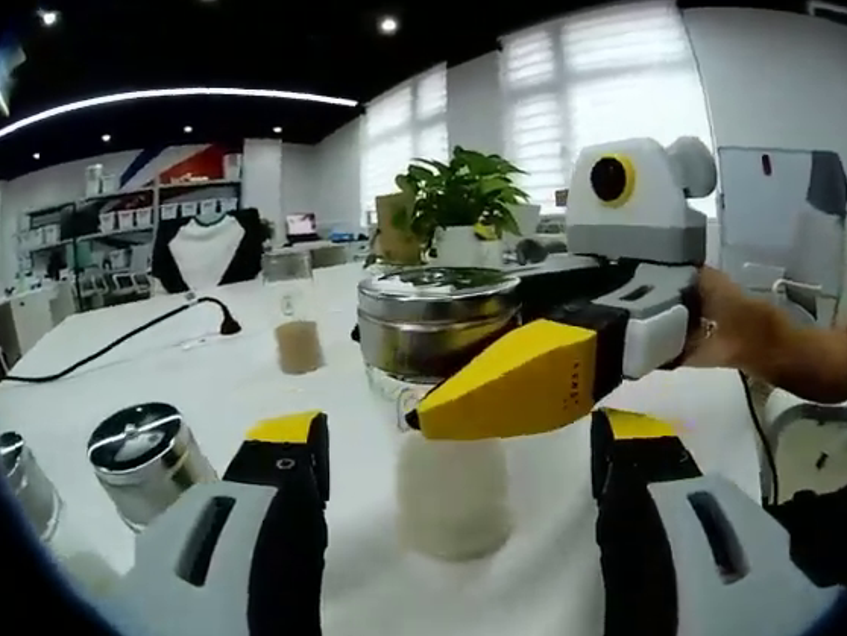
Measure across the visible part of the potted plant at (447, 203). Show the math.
Real span ≈ 36.1 cm
Edges: (404, 194), (515, 219)
Span in the image = √((515 − 404)² + (219 − 194)²) = 114 px
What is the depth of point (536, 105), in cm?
234.6
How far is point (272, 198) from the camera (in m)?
4.333
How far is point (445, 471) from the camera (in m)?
0.163
